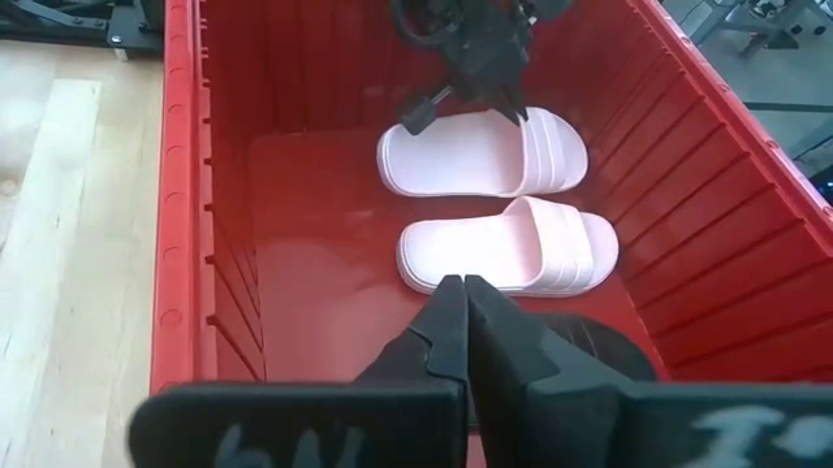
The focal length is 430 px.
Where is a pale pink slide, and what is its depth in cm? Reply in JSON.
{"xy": [475, 155], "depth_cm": 47.3}
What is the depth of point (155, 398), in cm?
3.6
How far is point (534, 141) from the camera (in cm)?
45.9
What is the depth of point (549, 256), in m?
0.427
